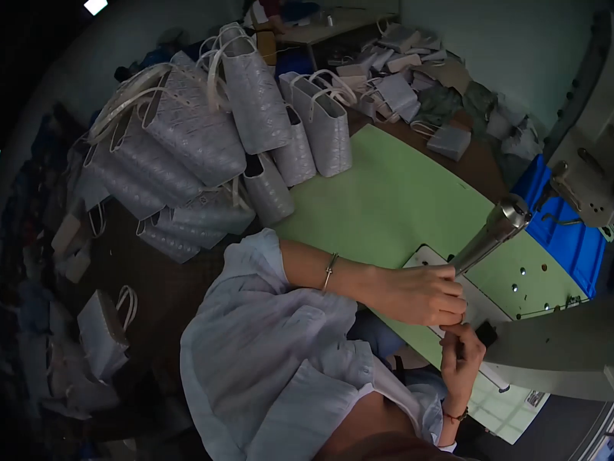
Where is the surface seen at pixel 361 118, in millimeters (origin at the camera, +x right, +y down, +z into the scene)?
(224, -474, 902)

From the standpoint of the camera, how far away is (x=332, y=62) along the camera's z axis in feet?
6.636

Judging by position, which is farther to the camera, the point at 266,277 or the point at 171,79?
the point at 171,79

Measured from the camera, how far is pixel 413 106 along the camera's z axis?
1662 mm

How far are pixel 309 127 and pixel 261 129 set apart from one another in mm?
275

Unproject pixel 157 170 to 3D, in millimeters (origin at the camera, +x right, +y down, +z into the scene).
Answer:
(-320, -125, 417)

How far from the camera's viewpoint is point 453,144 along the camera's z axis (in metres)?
1.433

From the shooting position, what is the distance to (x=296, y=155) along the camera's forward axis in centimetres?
68.5

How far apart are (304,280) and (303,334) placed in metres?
0.087

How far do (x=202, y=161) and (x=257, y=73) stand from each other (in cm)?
20.6

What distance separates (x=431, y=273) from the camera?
0.259 metres

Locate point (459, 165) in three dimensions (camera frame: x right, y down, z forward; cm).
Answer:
(106.1, -46.1, 136.7)

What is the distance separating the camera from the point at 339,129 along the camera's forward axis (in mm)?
600

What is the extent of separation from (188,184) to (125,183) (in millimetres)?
166

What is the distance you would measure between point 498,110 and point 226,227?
2378 mm

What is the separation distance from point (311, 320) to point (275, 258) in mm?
112

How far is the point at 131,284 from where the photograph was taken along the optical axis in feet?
4.411

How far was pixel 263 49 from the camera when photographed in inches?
67.15

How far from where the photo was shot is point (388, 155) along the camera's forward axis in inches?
30.77

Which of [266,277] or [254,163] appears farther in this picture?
[254,163]
